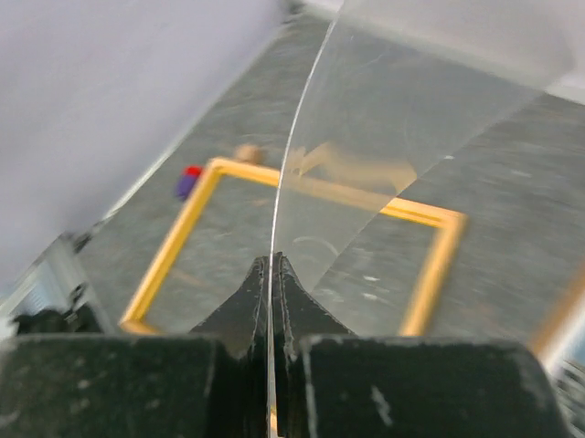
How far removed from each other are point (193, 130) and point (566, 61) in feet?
2.067

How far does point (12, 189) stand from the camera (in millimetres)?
718

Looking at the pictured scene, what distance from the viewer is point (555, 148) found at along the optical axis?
512 millimetres

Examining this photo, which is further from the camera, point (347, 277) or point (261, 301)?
point (347, 277)

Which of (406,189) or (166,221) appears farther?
(166,221)

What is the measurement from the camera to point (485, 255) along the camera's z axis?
1.600 feet

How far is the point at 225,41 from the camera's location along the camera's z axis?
2.762 feet

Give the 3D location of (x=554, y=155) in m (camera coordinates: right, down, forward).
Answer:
(0.329, -0.080, 0.508)

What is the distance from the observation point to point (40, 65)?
64.5cm

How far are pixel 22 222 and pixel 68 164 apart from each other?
0.149 metres

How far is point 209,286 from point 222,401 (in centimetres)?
60.8

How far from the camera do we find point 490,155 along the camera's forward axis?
54.0 centimetres

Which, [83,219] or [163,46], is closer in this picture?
[163,46]

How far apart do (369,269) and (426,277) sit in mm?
73

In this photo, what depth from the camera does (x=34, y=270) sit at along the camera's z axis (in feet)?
2.656

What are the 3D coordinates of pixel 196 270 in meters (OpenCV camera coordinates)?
(-0.161, 0.086, 0.652)

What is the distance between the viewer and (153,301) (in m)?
0.657
